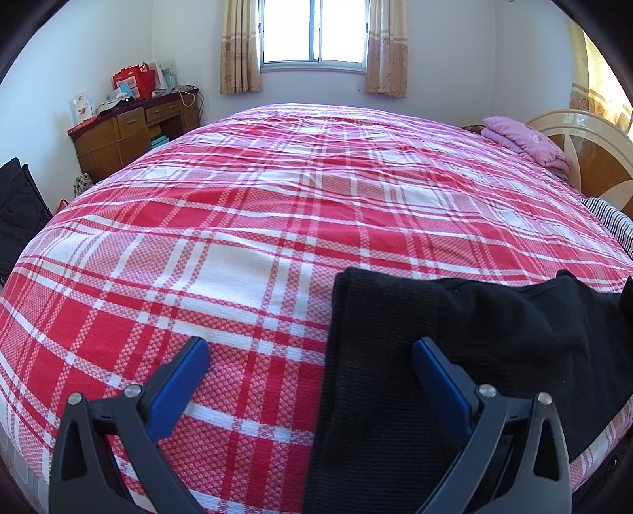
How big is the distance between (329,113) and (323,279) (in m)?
0.853

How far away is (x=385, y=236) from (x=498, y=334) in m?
0.114

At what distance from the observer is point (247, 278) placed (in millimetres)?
140

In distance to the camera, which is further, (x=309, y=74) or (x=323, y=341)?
(x=309, y=74)

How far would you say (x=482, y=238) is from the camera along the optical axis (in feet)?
0.653

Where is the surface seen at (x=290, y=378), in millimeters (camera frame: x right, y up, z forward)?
(-9, -50, 104)

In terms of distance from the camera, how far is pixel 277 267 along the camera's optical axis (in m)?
0.149

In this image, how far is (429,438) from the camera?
7.4cm

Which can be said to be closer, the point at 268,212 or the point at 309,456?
the point at 309,456

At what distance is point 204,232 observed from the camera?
159 mm

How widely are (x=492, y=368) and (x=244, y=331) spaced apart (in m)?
0.133

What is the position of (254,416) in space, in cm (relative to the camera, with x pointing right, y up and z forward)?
(-2.4, -6.3, 8.9)

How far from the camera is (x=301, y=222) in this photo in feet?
0.624

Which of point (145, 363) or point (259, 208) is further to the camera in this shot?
point (259, 208)

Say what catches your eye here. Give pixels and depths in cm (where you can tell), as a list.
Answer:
- folded pink quilt (526, 142)
- headboard (585, 142)
- pants (396, 356): 9.9 cm
- curtained window (312, 31)

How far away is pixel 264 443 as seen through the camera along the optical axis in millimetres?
81

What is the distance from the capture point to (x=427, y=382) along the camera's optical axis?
0.083m

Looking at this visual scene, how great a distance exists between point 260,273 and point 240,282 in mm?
14
